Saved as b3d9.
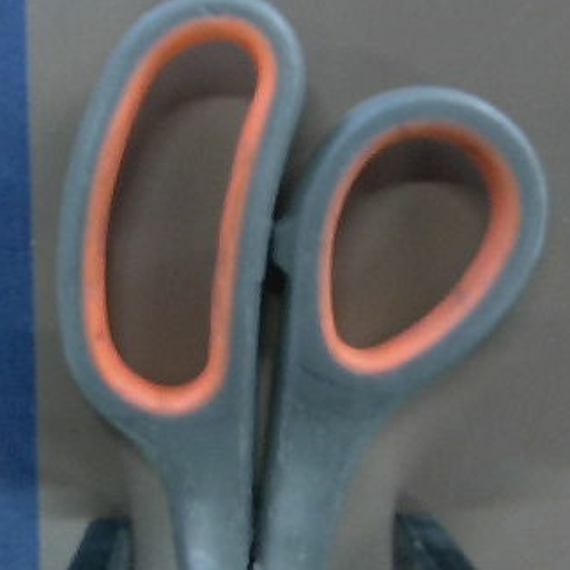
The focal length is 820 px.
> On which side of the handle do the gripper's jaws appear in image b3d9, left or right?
right
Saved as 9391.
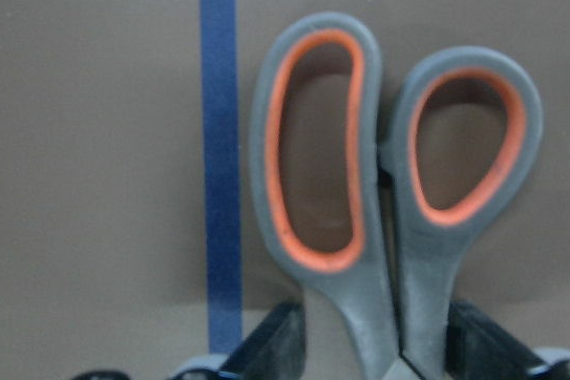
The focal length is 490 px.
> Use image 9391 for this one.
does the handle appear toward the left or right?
right
